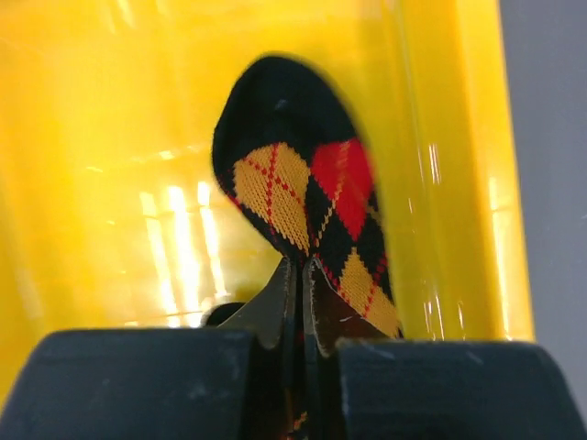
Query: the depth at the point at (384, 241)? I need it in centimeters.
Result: 17.3 centimeters
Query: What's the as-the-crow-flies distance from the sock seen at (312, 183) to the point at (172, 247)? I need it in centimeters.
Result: 8.5 centimeters
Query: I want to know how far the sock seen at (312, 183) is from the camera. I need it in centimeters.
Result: 15.8 centimeters
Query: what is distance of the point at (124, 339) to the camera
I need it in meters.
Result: 0.034 meters
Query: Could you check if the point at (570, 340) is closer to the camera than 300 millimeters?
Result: yep
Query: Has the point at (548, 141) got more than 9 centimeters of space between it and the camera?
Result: yep
